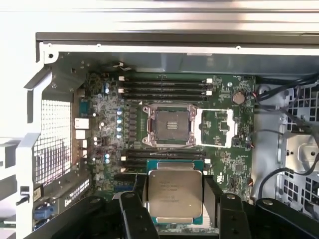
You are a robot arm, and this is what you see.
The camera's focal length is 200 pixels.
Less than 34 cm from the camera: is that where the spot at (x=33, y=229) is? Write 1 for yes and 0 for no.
1
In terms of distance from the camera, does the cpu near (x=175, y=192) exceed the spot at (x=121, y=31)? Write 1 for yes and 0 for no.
0
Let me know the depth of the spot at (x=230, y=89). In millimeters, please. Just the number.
341
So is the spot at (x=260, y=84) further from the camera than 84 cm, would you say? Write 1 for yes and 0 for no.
0
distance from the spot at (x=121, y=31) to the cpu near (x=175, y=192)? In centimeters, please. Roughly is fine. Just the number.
16
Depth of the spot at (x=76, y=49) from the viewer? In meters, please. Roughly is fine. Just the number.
0.20
